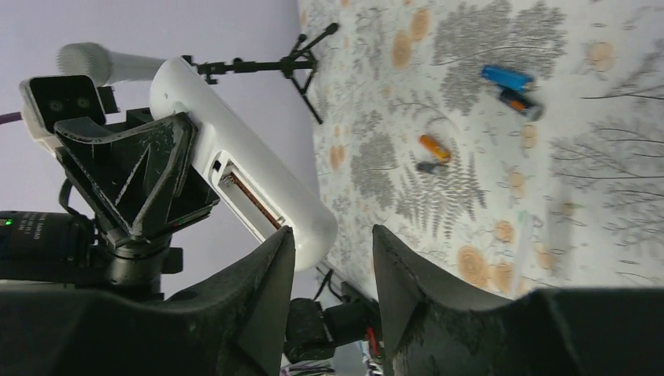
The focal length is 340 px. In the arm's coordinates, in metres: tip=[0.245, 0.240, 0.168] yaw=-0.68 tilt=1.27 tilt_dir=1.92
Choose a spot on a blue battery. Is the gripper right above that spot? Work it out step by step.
Blue battery: at (508, 78)
Going straight down, the gripper lands at: (592, 188)
Gap right in the picture ≈ -0.066 m
Gap up in the picture ≈ 0.060 m
Picture right, in the arm's axes = (cos(yaw), sin(yaw)) = (cos(-0.68), sin(-0.68)) = (0.778, -0.629)
Picture up, in the arm's axes = (-sin(yaw), cos(yaw)) = (0.629, 0.778)
Move = gap right × picture right + gap up × picture up = -0.066 × (0.778, -0.629) + 0.060 × (0.629, 0.778) = (-0.014, 0.088) m
New position = tip + move = (0.245, 0.240) + (-0.014, 0.088) = (0.231, 0.328) m
Distance to move = √((-0.014)² + 0.088²) = 0.089 m
Lined up (within 0.02 m)? 0.089 ≥ 0.02, so no
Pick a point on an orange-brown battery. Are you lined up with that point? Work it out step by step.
Orange-brown battery: at (427, 141)
Going straight down, the gripper lands at: (592, 188)
Gap right in the picture ≈ -0.157 m
Gap up in the picture ≈ -0.003 m
Picture right, in the arm's axes = (cos(yaw), sin(yaw)) = (cos(-0.68), sin(-0.68)) = (0.778, -0.629)
Picture up, in the arm's axes = (-sin(yaw), cos(yaw)) = (0.629, 0.778)
Move = gap right × picture right + gap up × picture up = -0.157 × (0.778, -0.629) + (-0.003) × (0.629, 0.778) = (-0.124, 0.096) m
New position = tip + move = (0.245, 0.240) + (-0.124, 0.096) = (0.121, 0.336) m
Distance to move = √((-0.124)² + 0.096²) = 0.157 m
Lined up (within 0.02 m)? 0.157 ≥ 0.02, so no
